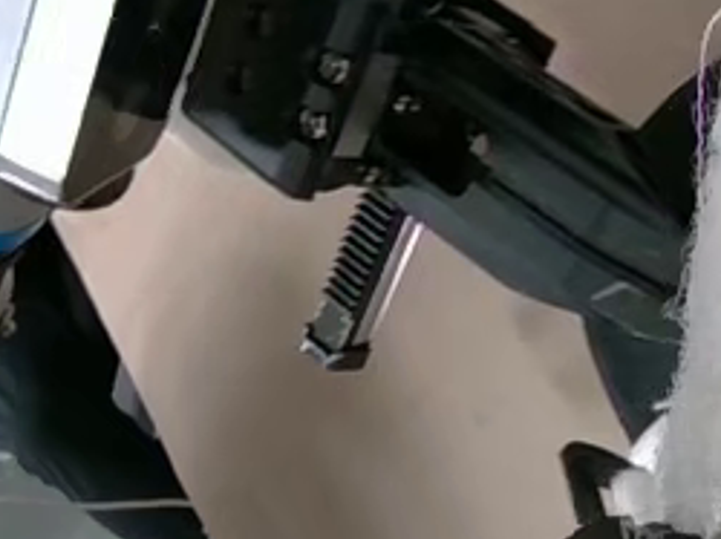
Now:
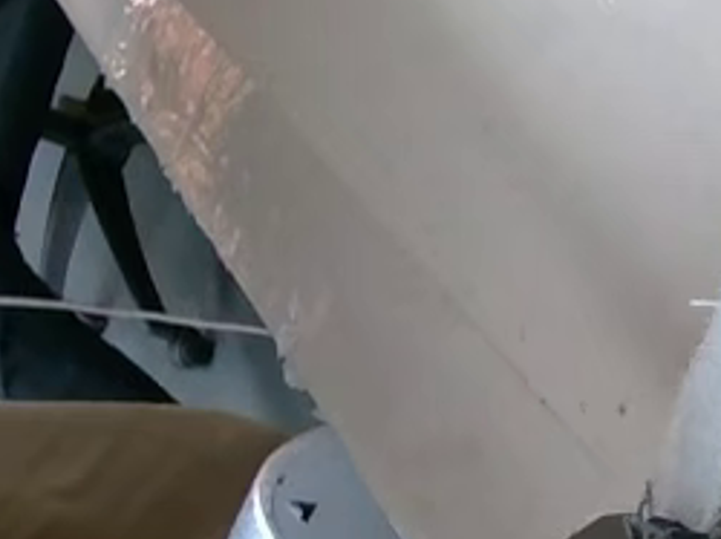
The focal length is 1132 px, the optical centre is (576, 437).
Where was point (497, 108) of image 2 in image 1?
out of view
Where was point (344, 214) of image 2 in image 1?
out of view
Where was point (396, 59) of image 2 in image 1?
out of view
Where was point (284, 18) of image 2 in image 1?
out of view
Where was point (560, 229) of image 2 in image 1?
out of view
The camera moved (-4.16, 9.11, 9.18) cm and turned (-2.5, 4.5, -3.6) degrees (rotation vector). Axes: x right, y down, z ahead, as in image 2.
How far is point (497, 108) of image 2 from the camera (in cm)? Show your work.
In image 1: out of view, so can't triangulate
Depth by eye ≈ 16.3 cm
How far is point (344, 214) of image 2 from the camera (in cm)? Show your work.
In image 1: out of view, so can't triangulate
Depth by eye ≈ 18.5 cm
